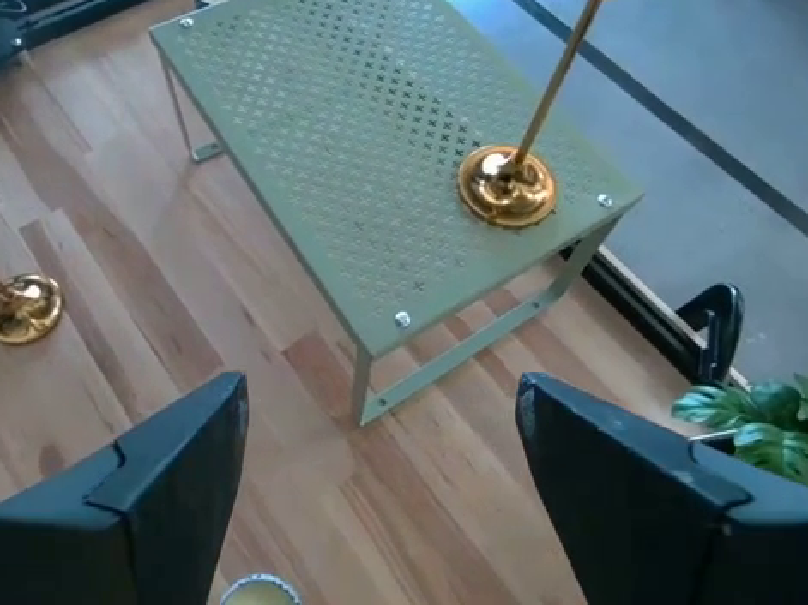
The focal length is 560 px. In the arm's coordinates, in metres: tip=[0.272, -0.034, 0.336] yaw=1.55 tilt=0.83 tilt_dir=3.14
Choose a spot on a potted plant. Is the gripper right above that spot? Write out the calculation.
Potted plant: at (788, 424)
Going straight down, the gripper lands at: (361, 530)
Offset right in the picture: about 0.272 m
Offset up in the picture: about 0.056 m
Picture right, in the arm's axes = (cos(yaw), sin(yaw)) = (cos(1.55), sin(1.55)) = (0.021, 1.000)
Picture up, in the arm's axes = (-sin(yaw), cos(yaw)) = (-1.000, 0.021)
Move = offset right * picture right + offset up * picture up = 0.272 * (0.021, 1.000) + 0.056 * (-1.000, 0.021) = (-0.050, 0.273) m
Target = tip + move = (0.272, -0.034) + (-0.050, 0.273) = (0.222, 0.239) m
Length of the move = sqrt((-0.050)^2 + 0.273^2) = 0.278 m
Lined up (within 0.02 m)? 0.278 >= 0.02, so no
